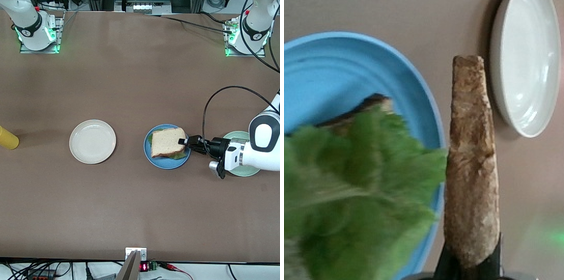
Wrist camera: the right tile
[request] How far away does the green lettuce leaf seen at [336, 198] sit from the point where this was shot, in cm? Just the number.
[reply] 24.0
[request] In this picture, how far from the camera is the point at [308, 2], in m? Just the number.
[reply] 0.256
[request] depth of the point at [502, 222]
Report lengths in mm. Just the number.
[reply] 509
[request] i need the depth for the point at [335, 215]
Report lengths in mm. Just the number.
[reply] 244
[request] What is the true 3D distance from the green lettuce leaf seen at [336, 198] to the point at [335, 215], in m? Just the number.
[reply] 0.010
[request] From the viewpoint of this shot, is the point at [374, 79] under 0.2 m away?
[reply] Nope
